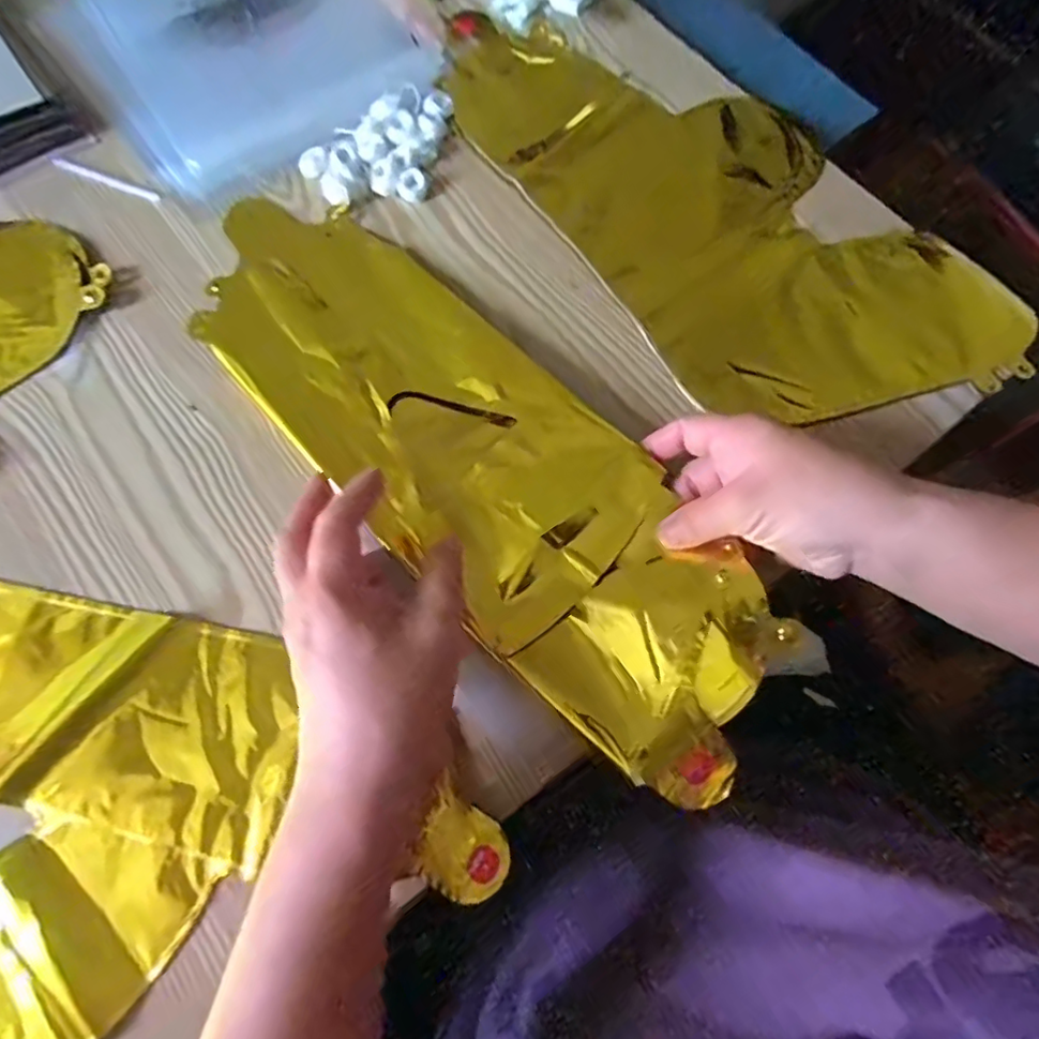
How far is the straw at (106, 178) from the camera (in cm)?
42.4
